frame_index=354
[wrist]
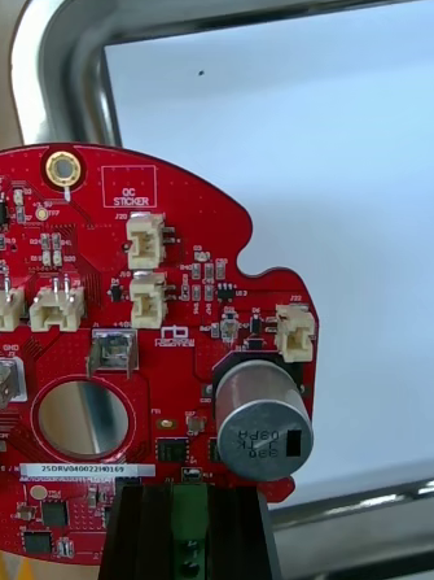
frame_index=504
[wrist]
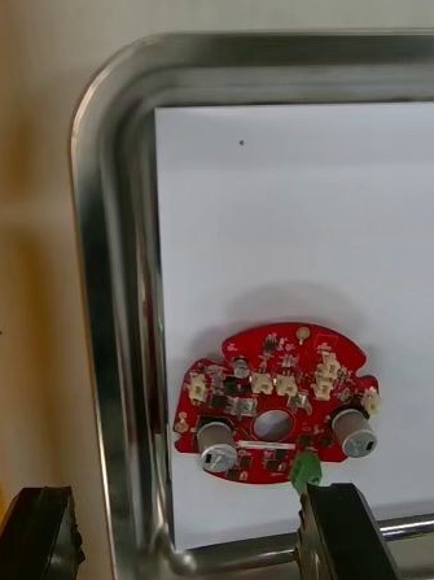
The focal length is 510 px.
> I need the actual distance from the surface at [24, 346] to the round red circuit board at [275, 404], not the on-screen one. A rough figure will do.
0.11 metres
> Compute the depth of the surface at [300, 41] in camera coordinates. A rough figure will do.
0.17 metres
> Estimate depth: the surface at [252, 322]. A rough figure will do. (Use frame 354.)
0.10 metres
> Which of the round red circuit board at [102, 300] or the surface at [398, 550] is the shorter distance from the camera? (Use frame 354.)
the round red circuit board at [102, 300]
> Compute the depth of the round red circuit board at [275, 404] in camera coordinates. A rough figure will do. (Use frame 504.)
0.23 metres
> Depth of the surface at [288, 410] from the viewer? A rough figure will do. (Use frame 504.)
0.24 metres
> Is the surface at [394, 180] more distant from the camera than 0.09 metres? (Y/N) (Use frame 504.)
Y
